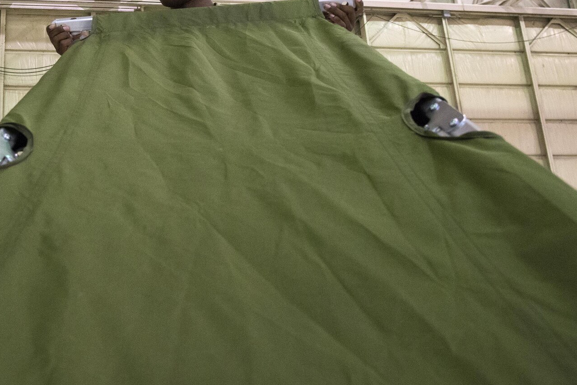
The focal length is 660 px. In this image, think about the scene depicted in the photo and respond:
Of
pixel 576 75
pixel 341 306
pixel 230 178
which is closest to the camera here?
pixel 341 306

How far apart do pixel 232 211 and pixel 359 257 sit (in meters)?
0.19

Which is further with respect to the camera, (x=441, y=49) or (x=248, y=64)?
(x=441, y=49)

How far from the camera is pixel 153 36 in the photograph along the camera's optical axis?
1303 millimetres

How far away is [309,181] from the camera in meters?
0.96

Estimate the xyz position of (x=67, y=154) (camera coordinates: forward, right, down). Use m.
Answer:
(1.00, -0.34, -0.06)

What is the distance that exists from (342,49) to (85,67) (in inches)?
19.0

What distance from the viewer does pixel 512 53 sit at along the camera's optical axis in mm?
8191

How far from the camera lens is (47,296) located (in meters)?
0.80

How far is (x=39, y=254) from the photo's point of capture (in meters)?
0.85

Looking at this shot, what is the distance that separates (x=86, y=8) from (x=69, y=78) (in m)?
6.28

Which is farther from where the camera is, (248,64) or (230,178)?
(248,64)

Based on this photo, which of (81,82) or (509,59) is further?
(509,59)

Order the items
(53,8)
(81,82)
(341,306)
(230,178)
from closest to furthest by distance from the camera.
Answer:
(341,306), (230,178), (81,82), (53,8)

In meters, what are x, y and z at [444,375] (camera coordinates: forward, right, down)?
(0.73, 0.17, 0.20)

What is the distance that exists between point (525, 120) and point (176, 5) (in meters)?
7.08

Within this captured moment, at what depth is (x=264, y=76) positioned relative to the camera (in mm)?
1193

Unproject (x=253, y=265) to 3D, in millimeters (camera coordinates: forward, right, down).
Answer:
(847, -45, 93)

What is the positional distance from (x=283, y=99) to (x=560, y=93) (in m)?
7.89

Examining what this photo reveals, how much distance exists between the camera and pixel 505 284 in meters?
0.81

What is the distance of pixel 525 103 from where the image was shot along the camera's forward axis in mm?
8067

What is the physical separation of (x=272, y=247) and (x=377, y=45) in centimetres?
723

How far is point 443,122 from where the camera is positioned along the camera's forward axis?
1.01 meters
